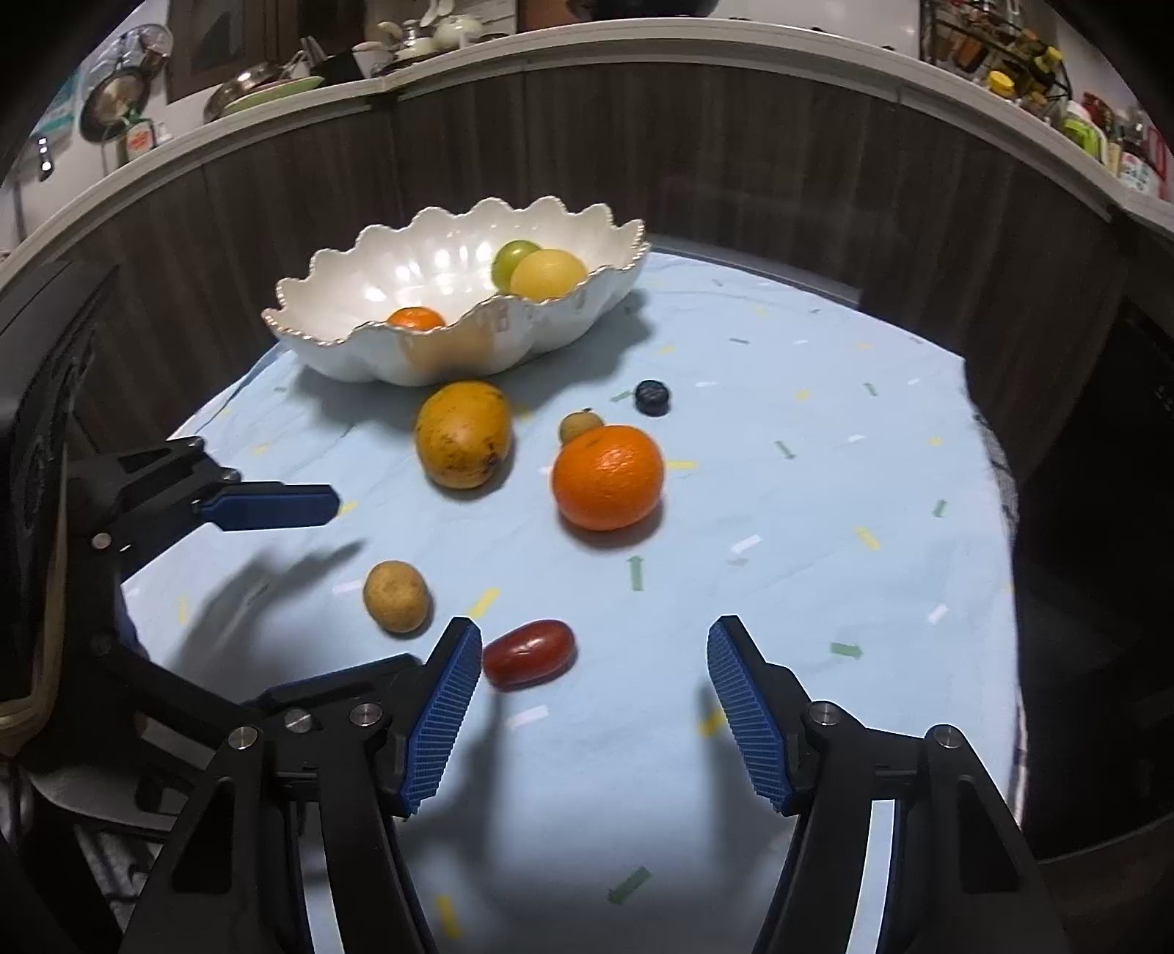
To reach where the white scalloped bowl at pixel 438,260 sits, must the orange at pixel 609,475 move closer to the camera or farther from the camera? farther
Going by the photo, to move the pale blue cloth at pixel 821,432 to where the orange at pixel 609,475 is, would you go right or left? left
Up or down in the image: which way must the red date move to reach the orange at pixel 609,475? up
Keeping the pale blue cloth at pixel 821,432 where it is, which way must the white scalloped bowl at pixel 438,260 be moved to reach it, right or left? right
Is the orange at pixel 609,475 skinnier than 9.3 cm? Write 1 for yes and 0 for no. 1
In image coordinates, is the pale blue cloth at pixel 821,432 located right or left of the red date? right
